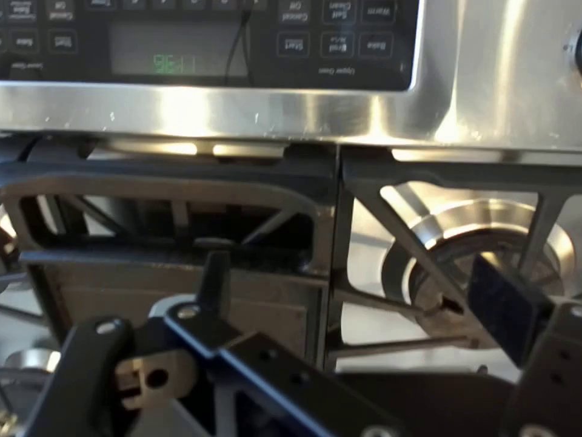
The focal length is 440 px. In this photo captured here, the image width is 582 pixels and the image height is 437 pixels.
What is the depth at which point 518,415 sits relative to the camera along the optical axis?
7.7 cm

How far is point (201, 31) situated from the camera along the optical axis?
0.25m

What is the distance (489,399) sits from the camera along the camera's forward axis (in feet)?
0.30

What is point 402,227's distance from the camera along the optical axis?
0.28 m

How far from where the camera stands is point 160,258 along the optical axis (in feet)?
0.91

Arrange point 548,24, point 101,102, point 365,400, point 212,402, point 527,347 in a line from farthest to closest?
point 101,102 → point 548,24 → point 527,347 → point 212,402 → point 365,400

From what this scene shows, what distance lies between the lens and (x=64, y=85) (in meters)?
0.26

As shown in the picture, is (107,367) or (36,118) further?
(36,118)

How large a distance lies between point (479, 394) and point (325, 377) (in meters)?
0.03

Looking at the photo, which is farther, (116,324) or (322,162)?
(322,162)

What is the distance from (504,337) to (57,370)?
4.99 inches

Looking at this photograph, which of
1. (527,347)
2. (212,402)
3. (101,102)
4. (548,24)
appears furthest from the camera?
(101,102)

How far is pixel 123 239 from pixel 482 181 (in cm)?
22.3

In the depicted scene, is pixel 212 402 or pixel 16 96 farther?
pixel 16 96

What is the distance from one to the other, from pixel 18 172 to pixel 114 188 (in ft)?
0.19

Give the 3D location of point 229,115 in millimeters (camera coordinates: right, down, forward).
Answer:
(-37, -61, 261)

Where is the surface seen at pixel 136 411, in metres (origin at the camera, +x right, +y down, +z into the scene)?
(-0.039, 0.049, 0.110)

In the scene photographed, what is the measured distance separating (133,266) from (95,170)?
0.07 m

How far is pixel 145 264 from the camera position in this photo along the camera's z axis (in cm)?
27.4

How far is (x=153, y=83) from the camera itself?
0.845ft

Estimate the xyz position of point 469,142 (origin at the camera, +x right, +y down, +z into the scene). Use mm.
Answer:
(101, -43, 260)

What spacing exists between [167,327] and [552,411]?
82 mm

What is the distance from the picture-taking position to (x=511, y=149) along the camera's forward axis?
26.6 centimetres
